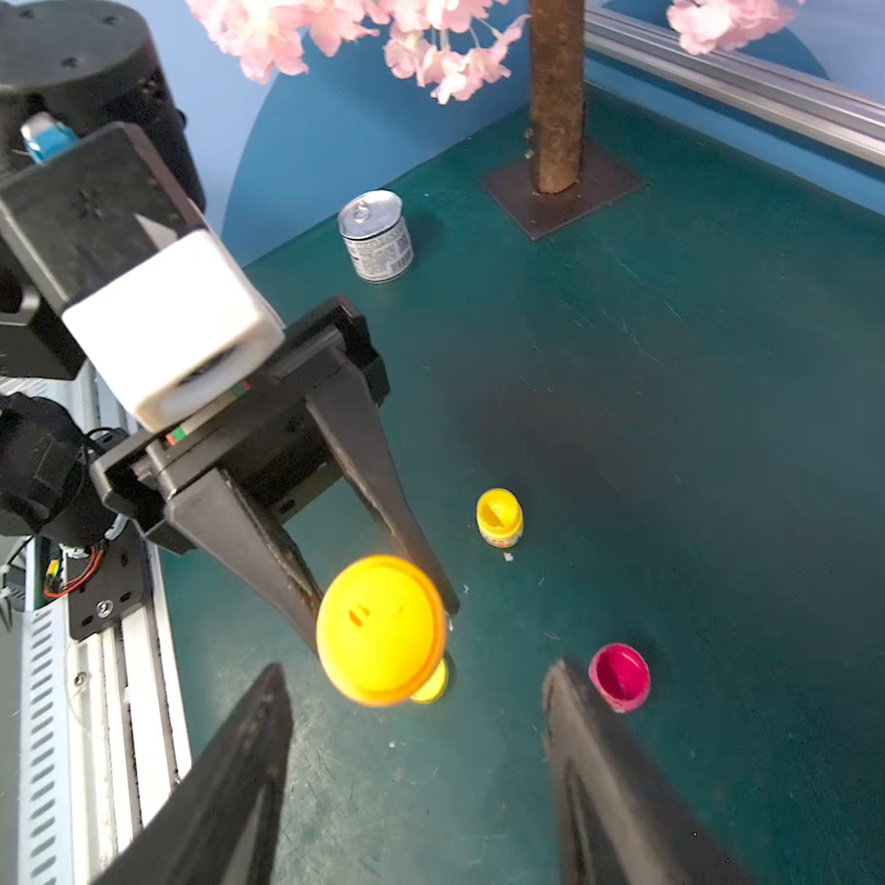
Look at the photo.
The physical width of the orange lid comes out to 3.4 cm.
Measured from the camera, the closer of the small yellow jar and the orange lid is the orange lid.
